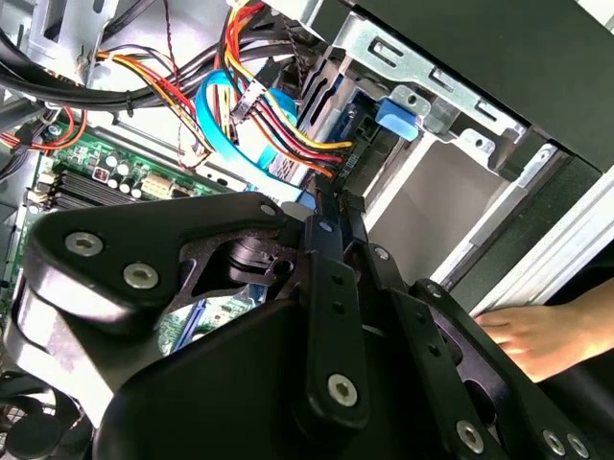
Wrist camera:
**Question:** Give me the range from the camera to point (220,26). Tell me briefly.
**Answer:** Seen from the camera, point (220,26) lies at a depth of 26.5 centimetres.

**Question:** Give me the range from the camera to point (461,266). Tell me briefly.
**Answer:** Seen from the camera, point (461,266) lies at a depth of 17.6 centimetres.

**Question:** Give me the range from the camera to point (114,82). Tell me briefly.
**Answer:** Seen from the camera, point (114,82) lies at a depth of 27.4 centimetres.

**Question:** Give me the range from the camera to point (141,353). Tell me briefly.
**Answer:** Seen from the camera, point (141,353) lies at a depth of 6.8 centimetres.

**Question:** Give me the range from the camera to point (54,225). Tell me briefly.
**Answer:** Seen from the camera, point (54,225) lies at a depth of 6.9 centimetres.

